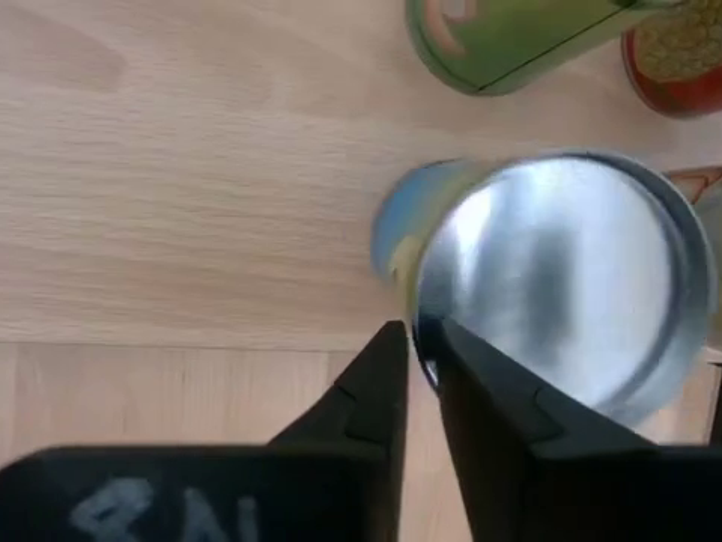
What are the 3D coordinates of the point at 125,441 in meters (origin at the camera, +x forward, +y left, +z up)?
(0.232, 0.111, -0.080)

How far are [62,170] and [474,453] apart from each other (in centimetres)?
16.9

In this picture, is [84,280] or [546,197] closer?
[546,197]

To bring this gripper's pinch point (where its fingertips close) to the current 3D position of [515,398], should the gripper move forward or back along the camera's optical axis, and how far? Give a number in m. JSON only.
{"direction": "back", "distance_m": 0.037}

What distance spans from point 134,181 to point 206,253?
0.119 ft

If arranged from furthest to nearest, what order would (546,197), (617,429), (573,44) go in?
(573,44), (546,197), (617,429)

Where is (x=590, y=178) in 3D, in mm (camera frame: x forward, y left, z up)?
(119, -56, 23)

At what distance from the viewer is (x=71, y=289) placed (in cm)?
17.9

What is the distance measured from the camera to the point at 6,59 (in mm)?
168

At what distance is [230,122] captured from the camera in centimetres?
18.4

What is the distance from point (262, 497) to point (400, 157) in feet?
0.57

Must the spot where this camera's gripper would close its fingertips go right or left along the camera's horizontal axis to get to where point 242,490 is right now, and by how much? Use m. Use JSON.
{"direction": "left", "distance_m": 0.021}

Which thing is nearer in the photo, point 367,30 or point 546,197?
point 546,197

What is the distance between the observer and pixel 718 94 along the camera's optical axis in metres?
0.18

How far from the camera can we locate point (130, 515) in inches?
1.41

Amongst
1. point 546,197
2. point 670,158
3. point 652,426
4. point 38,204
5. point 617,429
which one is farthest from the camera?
point 652,426

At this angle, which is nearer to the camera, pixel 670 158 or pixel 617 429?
pixel 617 429

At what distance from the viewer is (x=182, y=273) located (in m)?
0.19

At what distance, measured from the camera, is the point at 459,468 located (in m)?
0.09

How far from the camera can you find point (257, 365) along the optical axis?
0.788 feet

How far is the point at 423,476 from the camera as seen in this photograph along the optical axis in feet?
0.86

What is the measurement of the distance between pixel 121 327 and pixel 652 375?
0.576 feet

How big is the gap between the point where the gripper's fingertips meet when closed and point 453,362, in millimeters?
20

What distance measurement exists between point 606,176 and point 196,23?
149mm

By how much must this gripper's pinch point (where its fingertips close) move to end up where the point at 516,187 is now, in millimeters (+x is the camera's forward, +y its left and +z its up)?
(9, -25, 38)

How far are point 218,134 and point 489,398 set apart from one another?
149 millimetres

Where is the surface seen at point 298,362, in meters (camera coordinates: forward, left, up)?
(0.244, 0.031, -0.045)
